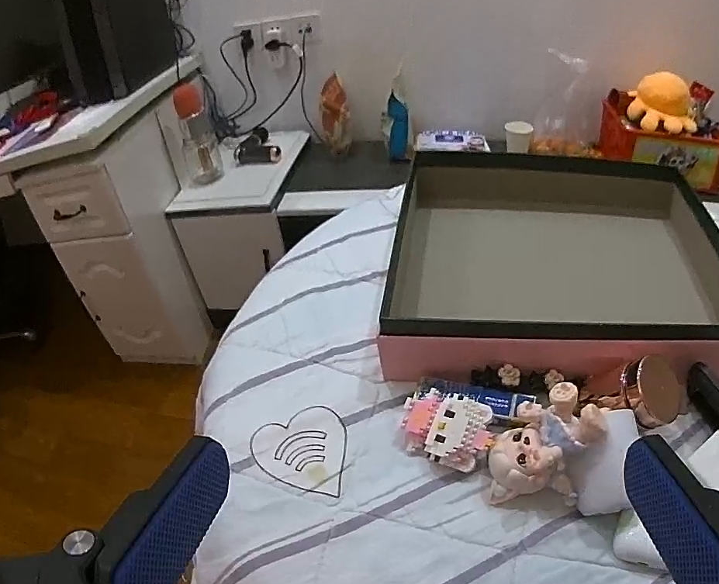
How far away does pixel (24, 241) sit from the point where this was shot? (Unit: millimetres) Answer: 1874 millimetres
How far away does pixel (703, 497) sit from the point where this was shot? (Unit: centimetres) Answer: 6.8 centimetres
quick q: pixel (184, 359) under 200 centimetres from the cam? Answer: Yes
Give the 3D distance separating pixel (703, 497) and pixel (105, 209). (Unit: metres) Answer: 1.120 metres
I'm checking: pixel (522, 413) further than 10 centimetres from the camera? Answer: Yes
